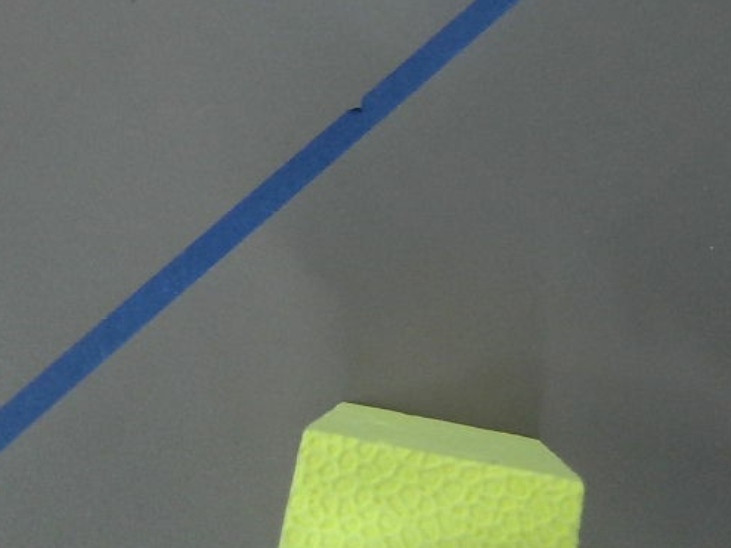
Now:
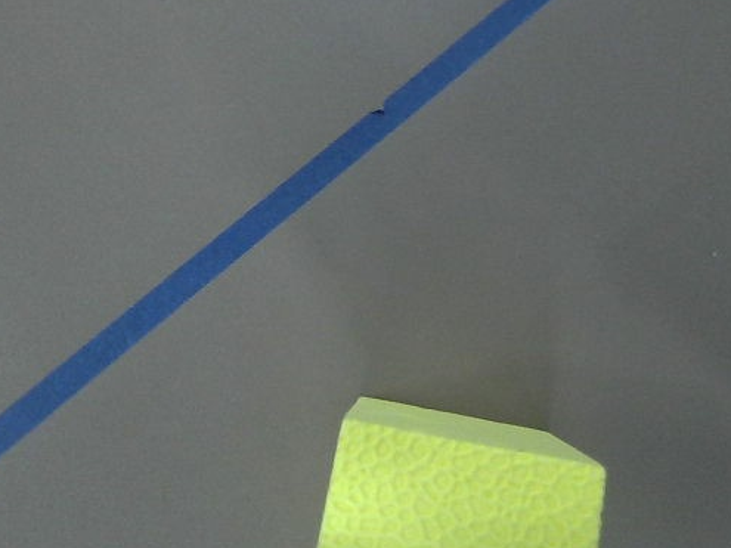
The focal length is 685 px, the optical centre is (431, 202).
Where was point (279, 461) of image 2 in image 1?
[259, 475]
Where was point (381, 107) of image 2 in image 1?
[359, 104]
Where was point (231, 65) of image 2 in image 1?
[203, 66]
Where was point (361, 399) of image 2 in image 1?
[339, 406]
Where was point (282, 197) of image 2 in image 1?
[258, 200]
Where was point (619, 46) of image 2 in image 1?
[606, 33]
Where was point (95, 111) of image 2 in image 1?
[65, 118]
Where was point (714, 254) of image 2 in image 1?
[711, 248]
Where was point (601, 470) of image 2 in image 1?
[580, 485]
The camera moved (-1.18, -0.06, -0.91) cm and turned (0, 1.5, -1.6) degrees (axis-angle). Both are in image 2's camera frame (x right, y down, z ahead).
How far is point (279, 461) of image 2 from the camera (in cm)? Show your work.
In image 1: (259, 475)
Lens distortion: small
Without the rotation = (259, 475) rotated by (0, -1.5, 1.6) degrees = (232, 472)
Parallax in x = 232 - 279 = -47 px
Pixels from centre = 232 - 431 = -199 px
Depth = (focal length · move right - pixels from centre · move ahead) / parallax = (685 · (-1.18) - (-199) · (-0.91)) / (-47) = (-808.3 - 181.09) / (-47) = -989.39 / (-47) = 21.1 cm
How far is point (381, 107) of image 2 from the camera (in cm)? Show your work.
In image 1: (359, 104)
Lens distortion: small
Without the rotation = (359, 104) rotated by (0, -1.5, 1.6) degrees = (344, 101)
Parallax in x = 344 - 381 = -37 px
Pixels from centre = 344 - 431 = -87 px
Depth = (focal length · move right - pixels from centre · move ahead) / parallax = (685 · (-1.18) - (-87) · (-0.91)) / (-37) = (-808.3 - 79.17) / (-37) = -887.47 / (-37) = 24.0 cm
